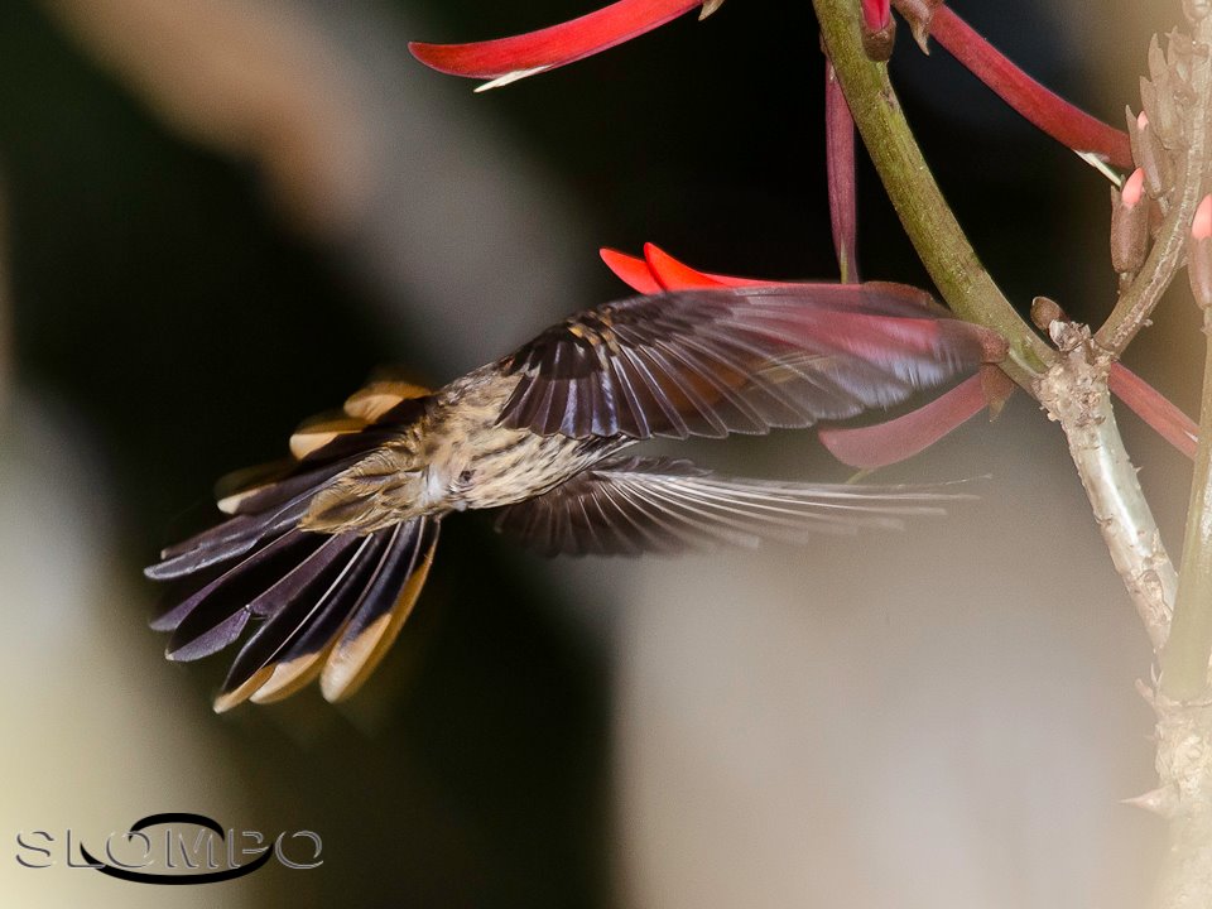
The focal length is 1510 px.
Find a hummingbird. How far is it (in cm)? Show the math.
Pixel: (549, 465)
Edges: (152, 623), (972, 326)
Apparent span = √((972 − 152)² + (623 − 326)²) = 872 px
True span ≈ 11.6 cm
Distance from the camera = focal length × true span ÷ apparent span = 1510 × 11.6 ÷ 872 = 20.1 cm
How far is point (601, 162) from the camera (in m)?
0.303
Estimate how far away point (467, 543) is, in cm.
30.5
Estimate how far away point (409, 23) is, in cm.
30.1
